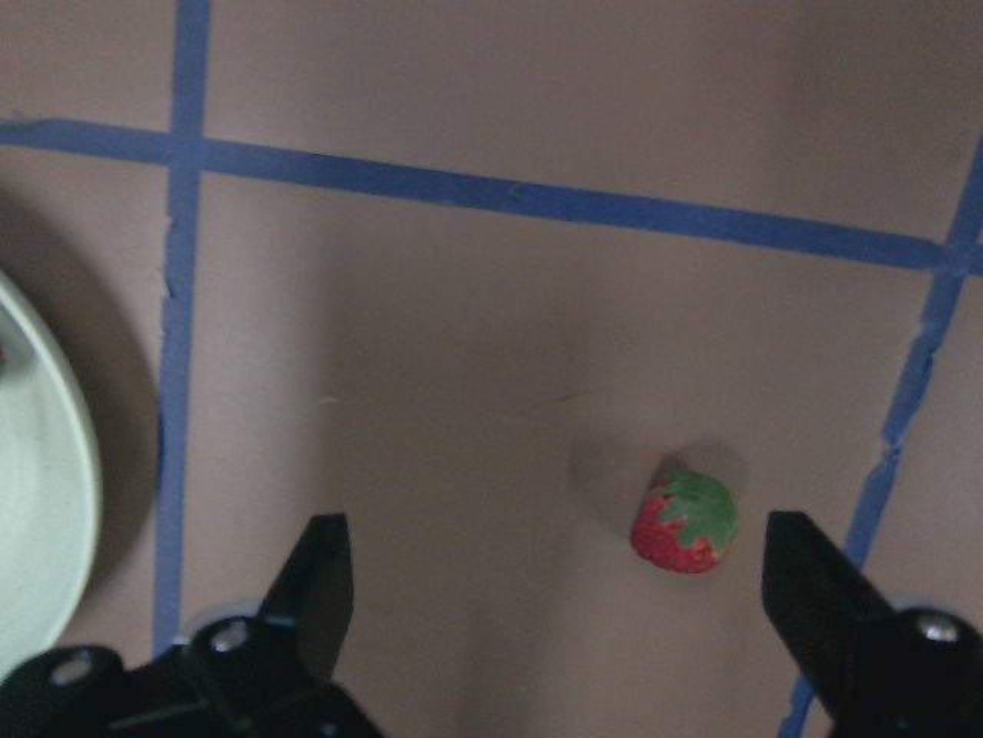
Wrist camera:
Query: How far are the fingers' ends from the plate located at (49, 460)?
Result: 17.9 centimetres, roughly.
